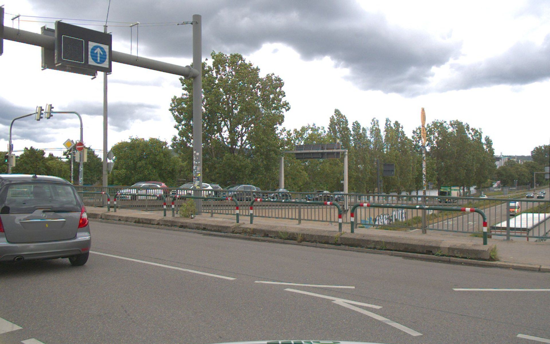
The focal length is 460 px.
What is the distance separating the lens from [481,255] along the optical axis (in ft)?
29.5

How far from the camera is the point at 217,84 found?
215 ft

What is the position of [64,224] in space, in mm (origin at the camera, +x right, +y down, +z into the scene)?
(-3355, 817, 7214)

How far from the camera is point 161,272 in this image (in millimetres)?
7873

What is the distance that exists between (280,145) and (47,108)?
3541 cm

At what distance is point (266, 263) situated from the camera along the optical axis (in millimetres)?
8828

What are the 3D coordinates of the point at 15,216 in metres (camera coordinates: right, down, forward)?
(-3.91, 0.66, 6.85)

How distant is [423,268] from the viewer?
27.7 feet

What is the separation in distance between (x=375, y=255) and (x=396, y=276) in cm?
209

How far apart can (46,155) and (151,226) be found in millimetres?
34957

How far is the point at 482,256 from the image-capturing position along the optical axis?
29.5ft

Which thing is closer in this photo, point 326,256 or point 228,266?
point 228,266

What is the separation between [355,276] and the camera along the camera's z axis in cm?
764

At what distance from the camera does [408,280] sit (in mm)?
7408

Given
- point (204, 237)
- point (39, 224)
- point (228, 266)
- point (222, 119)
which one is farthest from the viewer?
point (222, 119)

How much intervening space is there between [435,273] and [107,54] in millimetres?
12342

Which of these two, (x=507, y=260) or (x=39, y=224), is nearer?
(x=39, y=224)

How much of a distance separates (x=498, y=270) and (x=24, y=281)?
7.92 metres

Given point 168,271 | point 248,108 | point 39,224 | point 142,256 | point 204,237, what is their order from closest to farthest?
1. point 39,224
2. point 168,271
3. point 142,256
4. point 204,237
5. point 248,108

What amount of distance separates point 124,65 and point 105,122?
56.2 ft

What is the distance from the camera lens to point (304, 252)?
10214 mm

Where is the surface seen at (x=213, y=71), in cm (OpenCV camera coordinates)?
(-923, -1298, 6477)

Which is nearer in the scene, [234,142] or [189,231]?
[189,231]
